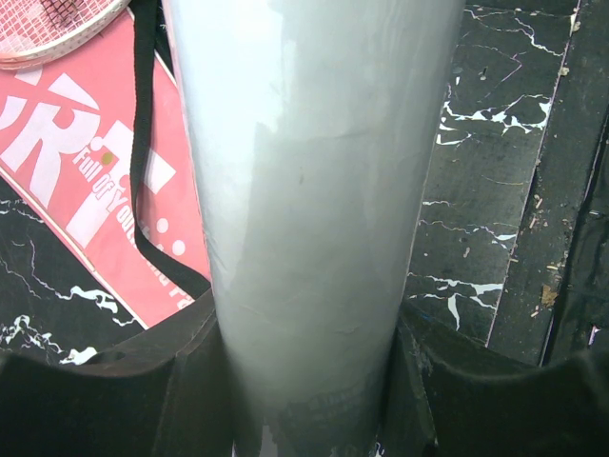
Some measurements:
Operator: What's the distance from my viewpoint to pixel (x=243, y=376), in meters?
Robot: Roughly 0.095 m.
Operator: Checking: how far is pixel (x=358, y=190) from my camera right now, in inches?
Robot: Roughly 2.7 in.
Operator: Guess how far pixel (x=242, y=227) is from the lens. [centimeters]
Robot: Roughly 7.5 cm.
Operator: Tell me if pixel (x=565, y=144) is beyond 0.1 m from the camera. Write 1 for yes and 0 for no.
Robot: 1
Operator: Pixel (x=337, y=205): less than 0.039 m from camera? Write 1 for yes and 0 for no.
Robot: 0
